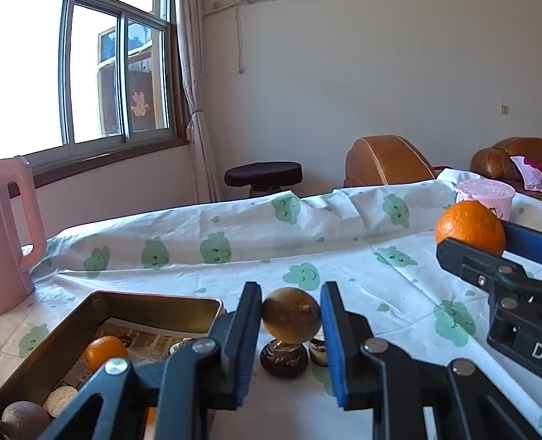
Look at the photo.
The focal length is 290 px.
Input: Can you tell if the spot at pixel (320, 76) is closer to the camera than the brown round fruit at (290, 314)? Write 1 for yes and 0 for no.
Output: 0
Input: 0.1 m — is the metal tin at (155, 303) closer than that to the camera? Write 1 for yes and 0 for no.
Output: 0
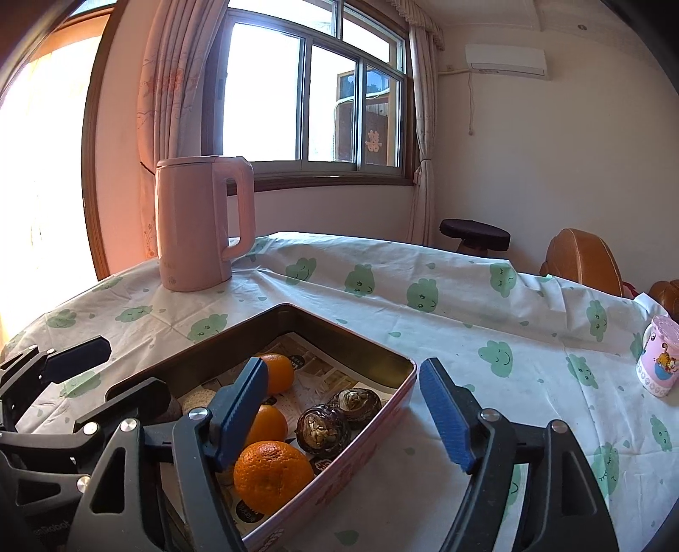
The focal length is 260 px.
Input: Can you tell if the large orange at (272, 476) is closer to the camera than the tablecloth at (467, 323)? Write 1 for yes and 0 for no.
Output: 1
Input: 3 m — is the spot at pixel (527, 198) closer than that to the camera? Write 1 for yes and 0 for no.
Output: 1
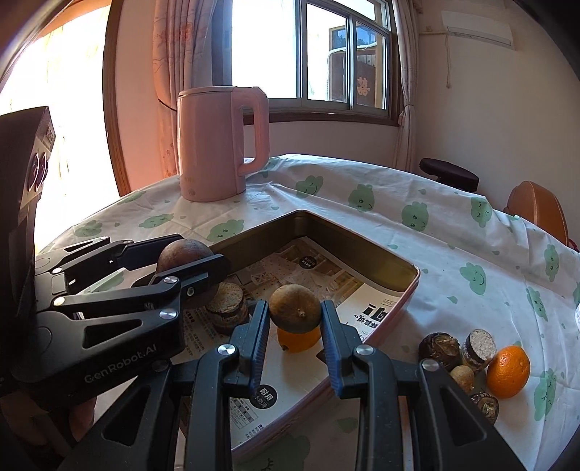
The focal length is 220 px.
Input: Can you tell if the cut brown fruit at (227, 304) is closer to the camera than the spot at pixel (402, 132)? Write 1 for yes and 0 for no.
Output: 1
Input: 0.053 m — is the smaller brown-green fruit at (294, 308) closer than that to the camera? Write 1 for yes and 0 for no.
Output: 0
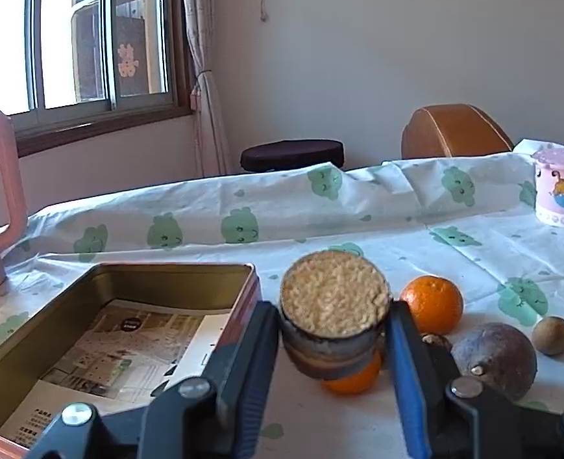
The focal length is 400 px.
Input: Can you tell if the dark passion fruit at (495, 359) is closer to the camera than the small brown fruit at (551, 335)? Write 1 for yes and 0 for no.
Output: 1
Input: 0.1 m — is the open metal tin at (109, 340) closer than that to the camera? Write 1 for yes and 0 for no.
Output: 0
